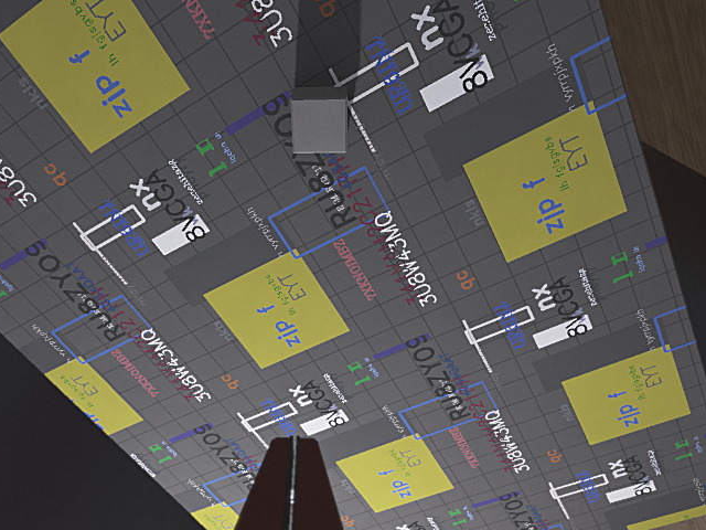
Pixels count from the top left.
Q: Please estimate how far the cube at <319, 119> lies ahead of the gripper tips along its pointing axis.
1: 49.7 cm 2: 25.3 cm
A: 2
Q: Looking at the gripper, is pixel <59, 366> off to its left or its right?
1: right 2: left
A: 2
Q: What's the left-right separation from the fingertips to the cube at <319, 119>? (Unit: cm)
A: 0.4 cm right
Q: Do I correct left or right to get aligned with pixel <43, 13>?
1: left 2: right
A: 1
